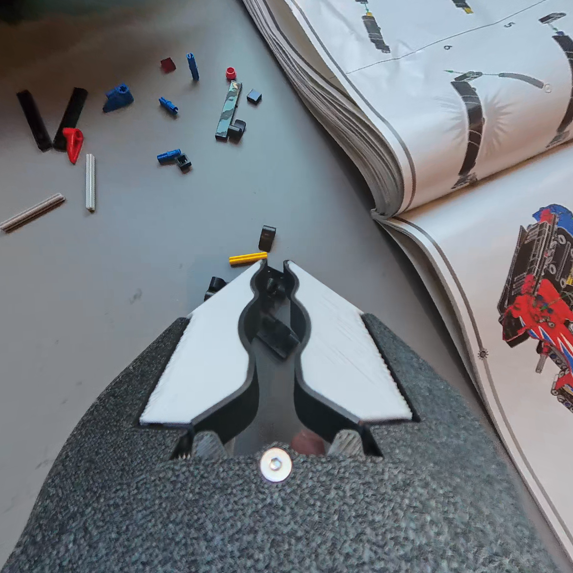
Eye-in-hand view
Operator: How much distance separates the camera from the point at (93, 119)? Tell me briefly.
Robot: Looks like 18.4 centimetres.
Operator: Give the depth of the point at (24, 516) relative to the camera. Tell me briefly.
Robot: Close to 12.8 centimetres.
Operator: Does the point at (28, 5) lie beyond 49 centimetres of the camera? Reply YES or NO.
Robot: NO
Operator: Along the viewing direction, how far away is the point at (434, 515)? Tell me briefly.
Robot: Roughly 4.5 centimetres from the viewpoint.
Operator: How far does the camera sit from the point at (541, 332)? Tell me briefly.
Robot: Close to 15.3 centimetres.
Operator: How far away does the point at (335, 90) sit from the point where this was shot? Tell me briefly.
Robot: 16.3 centimetres, roughly.
